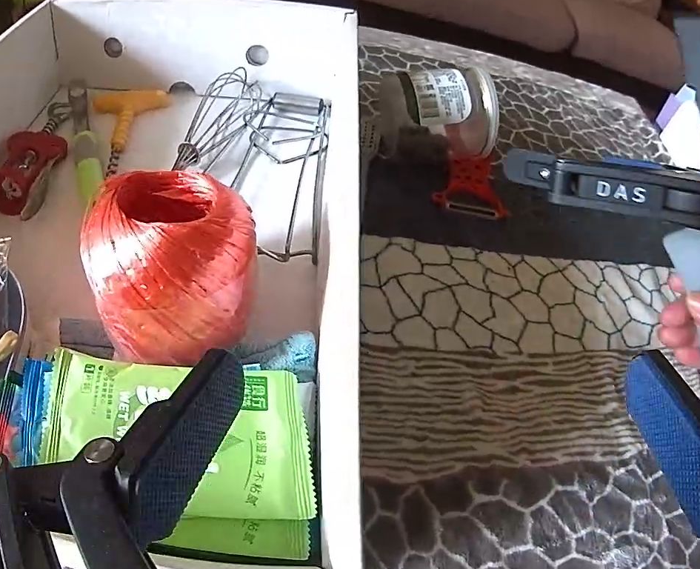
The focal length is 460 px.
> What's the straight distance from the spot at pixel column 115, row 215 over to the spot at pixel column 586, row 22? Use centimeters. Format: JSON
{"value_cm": 128.6}
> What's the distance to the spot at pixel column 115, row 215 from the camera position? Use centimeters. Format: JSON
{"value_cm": 18.9}
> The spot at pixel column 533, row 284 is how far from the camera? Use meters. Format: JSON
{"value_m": 0.346}
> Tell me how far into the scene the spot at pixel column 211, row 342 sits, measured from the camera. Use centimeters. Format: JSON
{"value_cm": 21.3}
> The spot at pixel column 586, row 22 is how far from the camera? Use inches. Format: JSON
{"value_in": 38.7}
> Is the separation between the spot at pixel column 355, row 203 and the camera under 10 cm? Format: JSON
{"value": false}
